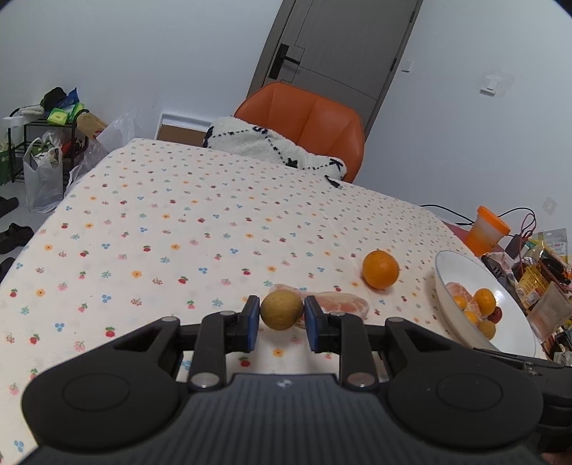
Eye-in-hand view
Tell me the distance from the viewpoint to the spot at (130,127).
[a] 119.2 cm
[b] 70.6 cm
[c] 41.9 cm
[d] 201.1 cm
a
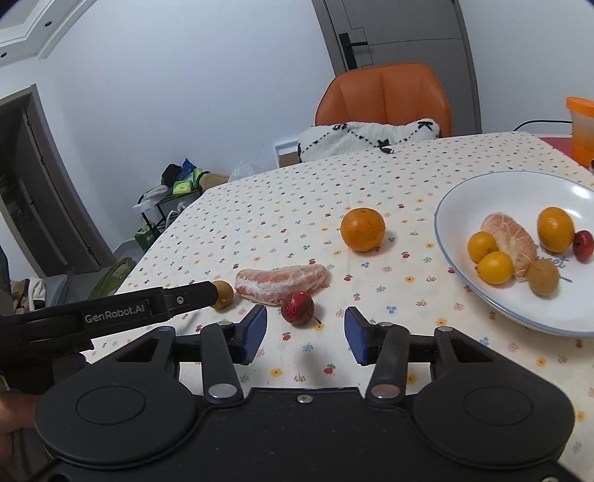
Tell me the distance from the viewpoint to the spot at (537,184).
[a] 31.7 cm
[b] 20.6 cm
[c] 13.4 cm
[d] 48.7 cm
b
